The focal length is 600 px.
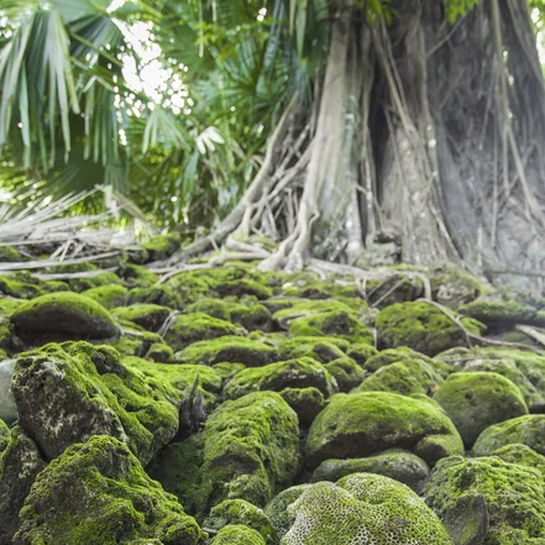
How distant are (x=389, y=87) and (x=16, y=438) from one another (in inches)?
151

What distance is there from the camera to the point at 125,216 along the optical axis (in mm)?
5295

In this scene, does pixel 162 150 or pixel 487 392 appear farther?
pixel 162 150

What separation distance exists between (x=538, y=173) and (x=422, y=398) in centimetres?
318

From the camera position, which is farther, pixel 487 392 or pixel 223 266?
pixel 223 266

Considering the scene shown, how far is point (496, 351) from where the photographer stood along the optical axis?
84.7 inches

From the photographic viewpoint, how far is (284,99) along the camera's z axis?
496cm

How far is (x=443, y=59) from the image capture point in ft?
15.3

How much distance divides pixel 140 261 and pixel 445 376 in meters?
2.09

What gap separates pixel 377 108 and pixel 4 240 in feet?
9.98

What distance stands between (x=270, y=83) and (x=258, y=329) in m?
3.16

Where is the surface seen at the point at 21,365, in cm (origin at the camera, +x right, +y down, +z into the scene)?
(-46, 17, 112)

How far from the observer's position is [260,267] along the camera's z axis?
3197 mm

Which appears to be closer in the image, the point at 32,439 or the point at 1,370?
the point at 32,439

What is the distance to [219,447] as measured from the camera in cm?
132

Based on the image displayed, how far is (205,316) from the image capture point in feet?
7.30

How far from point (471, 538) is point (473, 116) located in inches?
161

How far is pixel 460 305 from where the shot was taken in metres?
2.70

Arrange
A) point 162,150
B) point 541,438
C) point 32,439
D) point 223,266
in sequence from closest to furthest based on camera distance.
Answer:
point 32,439, point 541,438, point 223,266, point 162,150

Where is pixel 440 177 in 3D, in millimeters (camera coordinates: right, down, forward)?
(1199, -679, 4181)

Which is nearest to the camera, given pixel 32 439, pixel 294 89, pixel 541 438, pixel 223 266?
pixel 32 439

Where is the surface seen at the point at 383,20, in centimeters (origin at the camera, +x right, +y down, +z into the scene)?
(79, -180, 416)

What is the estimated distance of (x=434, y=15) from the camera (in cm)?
465
